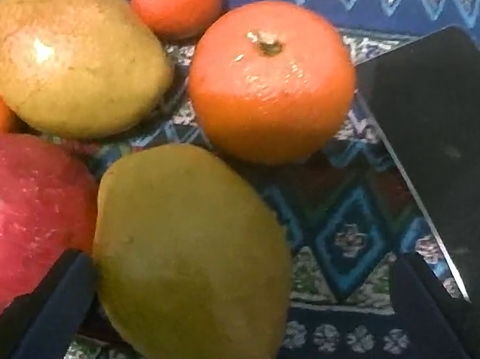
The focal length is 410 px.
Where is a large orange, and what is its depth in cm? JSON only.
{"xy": [272, 83], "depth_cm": 13.4}
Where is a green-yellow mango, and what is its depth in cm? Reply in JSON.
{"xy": [192, 262], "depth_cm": 10.6}
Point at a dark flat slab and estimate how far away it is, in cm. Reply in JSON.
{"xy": [479, 183], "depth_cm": 15.6}
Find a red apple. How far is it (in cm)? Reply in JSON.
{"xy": [9, 223], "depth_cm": 10.9}
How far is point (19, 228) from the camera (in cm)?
11.0
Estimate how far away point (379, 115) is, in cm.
17.1
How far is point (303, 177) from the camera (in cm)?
17.2
